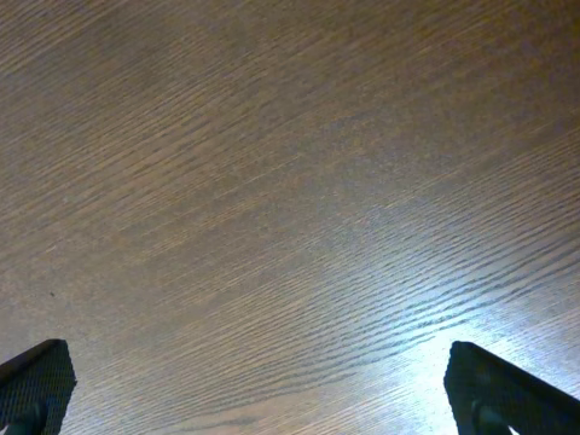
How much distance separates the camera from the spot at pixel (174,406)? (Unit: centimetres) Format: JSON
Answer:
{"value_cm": 26.5}
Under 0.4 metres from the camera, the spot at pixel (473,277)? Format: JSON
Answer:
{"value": true}
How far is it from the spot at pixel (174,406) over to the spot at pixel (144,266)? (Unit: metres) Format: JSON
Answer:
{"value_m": 0.102}
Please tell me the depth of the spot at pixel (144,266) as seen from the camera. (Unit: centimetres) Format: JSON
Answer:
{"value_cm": 24.7}
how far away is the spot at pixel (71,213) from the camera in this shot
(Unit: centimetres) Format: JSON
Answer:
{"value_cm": 23.7}
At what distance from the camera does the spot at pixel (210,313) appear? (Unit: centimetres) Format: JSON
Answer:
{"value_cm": 25.5}
